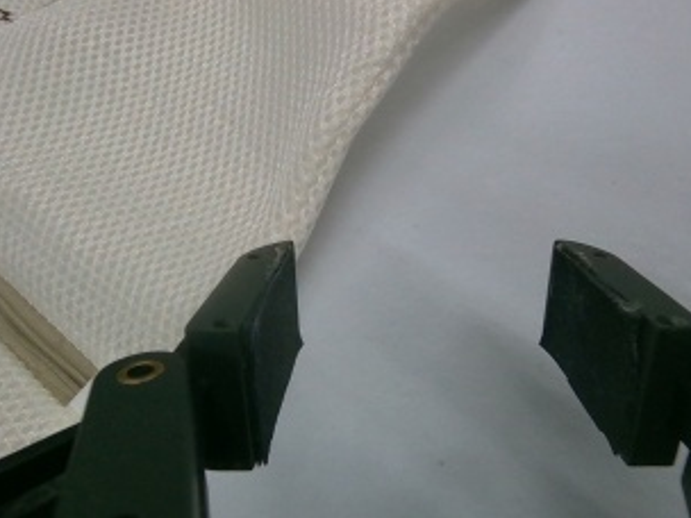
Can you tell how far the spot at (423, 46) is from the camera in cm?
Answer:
19.7 cm
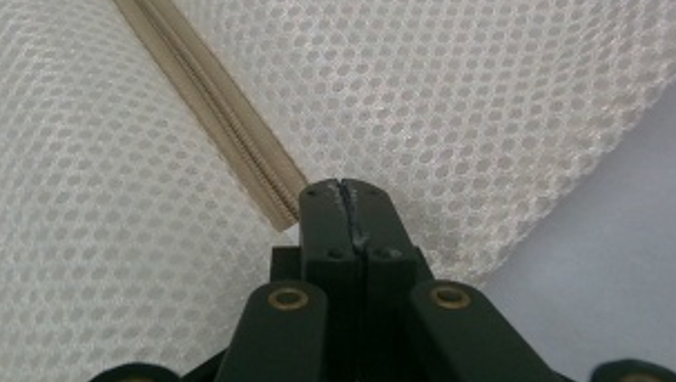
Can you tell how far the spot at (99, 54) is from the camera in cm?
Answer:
12.8 cm
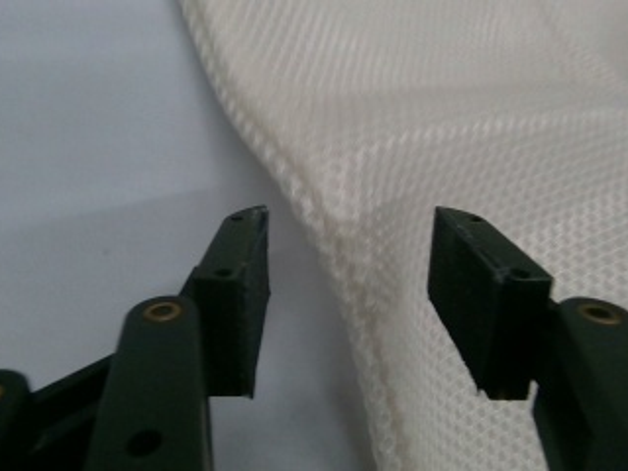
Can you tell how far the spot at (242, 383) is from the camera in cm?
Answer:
7.9 cm
